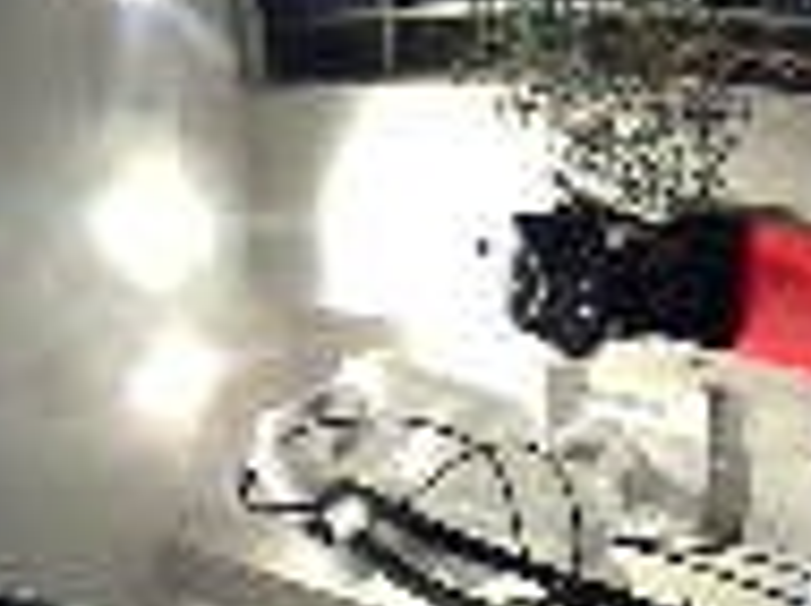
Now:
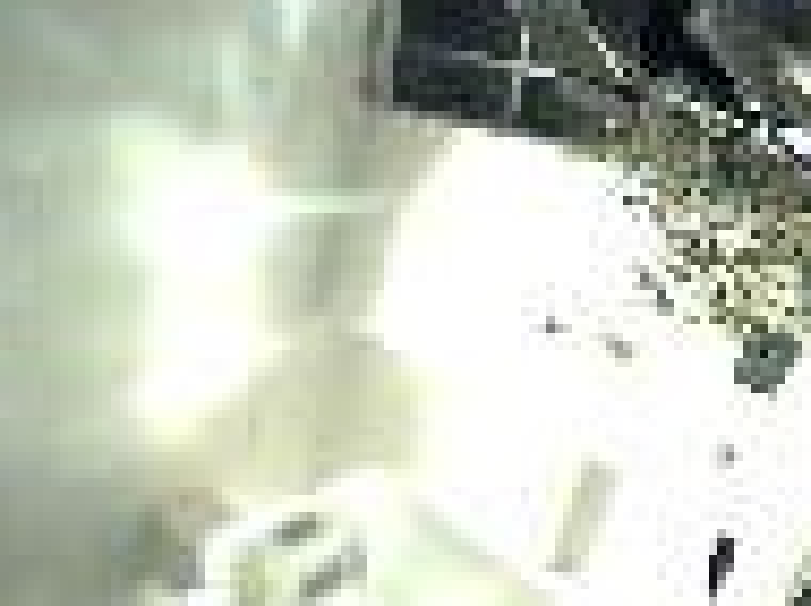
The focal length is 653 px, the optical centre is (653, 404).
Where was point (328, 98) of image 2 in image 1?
[212, 97]
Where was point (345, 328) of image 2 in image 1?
[293, 300]
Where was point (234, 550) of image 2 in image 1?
[271, 427]
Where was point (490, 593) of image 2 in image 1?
[464, 402]
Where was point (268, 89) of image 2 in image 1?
[154, 106]
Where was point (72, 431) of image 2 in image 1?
[73, 480]
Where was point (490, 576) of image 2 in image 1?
[462, 392]
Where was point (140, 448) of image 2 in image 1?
[139, 477]
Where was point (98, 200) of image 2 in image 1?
[31, 260]
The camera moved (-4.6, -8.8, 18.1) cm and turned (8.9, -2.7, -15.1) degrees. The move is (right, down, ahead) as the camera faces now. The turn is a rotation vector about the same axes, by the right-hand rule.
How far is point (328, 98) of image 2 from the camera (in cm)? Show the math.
Match in image 1: (212, 97)
Lens distortion: too large to triangulate
Depth ≈ 316.9 cm
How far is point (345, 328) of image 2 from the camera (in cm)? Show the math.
Match in image 1: (293, 300)
Lens distortion: too large to triangulate
Depth ≈ 377.7 cm
